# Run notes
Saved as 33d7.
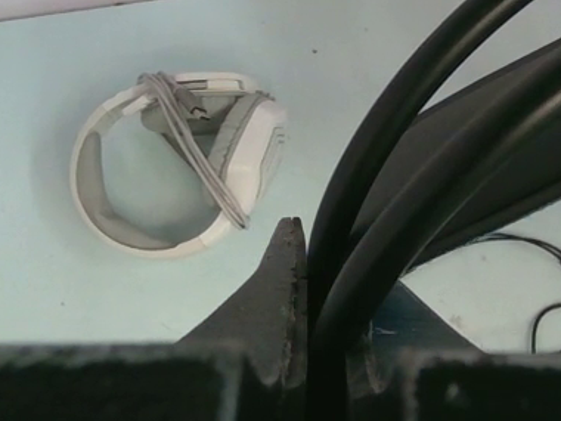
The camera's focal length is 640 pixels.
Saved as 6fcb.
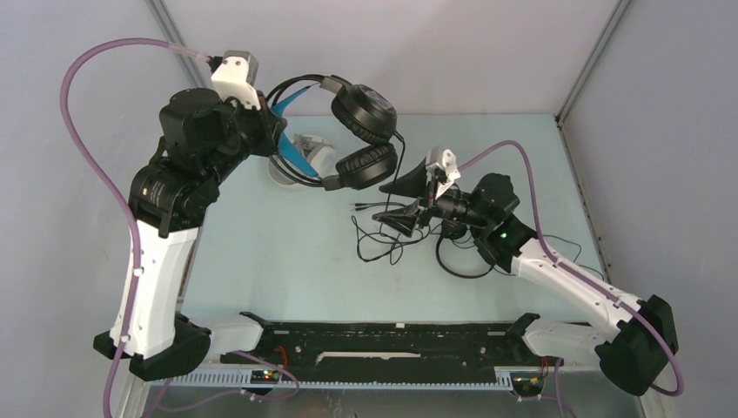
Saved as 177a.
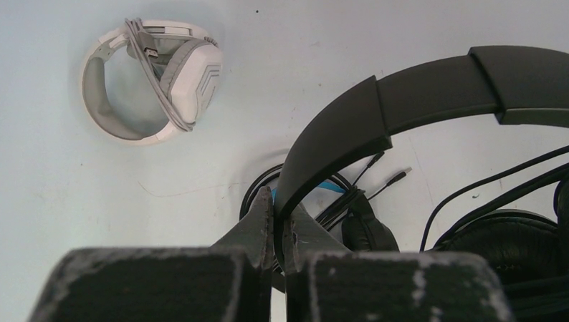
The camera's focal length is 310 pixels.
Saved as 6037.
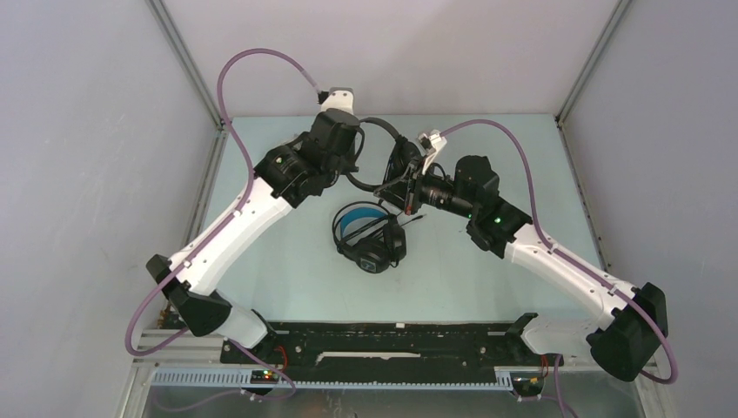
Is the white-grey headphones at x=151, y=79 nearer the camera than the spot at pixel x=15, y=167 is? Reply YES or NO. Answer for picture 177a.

YES

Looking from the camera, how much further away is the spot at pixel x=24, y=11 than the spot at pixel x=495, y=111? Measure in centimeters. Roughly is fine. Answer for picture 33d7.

The gap is 67 cm.

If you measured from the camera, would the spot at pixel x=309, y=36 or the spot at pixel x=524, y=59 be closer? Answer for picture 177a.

The spot at pixel x=524, y=59, I think.

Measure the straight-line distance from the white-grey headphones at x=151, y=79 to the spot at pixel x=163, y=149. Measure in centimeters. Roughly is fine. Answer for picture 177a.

That's roughly 11 cm.

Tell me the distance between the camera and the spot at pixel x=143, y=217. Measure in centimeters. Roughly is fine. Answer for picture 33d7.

65 cm.

